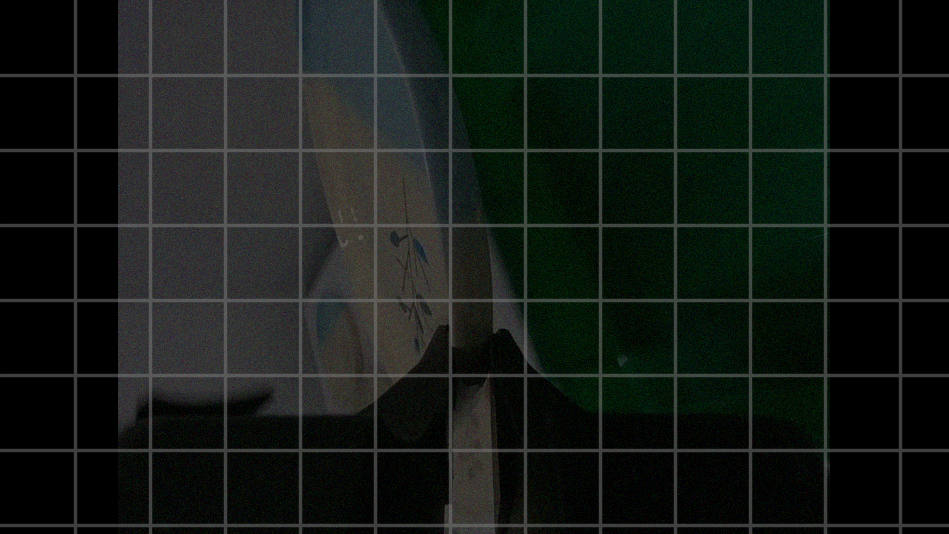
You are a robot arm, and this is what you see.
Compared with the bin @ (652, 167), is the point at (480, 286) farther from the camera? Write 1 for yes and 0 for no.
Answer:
0
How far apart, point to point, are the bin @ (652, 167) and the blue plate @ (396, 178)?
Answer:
152 millimetres
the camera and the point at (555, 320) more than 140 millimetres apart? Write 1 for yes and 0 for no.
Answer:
1
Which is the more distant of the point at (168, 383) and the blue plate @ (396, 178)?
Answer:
the point at (168, 383)
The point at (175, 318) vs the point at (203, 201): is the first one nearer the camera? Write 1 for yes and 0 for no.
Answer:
0
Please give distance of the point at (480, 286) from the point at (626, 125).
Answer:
193 millimetres
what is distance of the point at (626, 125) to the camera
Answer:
264 millimetres
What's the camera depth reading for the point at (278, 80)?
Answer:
472 millimetres
